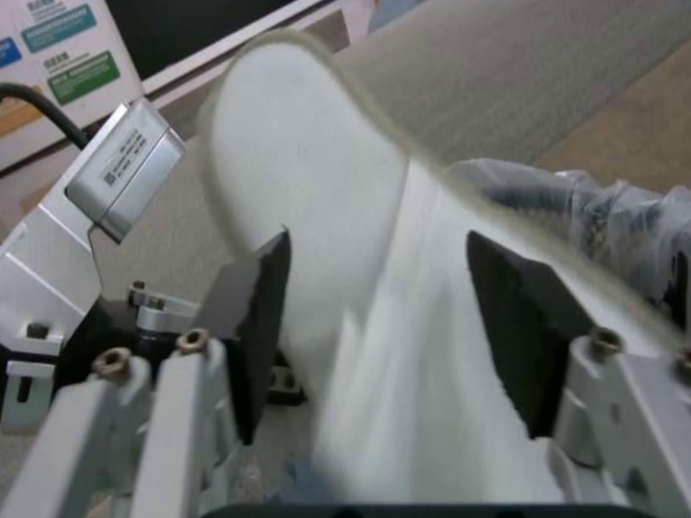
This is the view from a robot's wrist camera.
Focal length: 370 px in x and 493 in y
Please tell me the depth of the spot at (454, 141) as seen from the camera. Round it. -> 38 in.
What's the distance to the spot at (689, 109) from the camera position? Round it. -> 27 in.
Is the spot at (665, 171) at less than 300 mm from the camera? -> No.
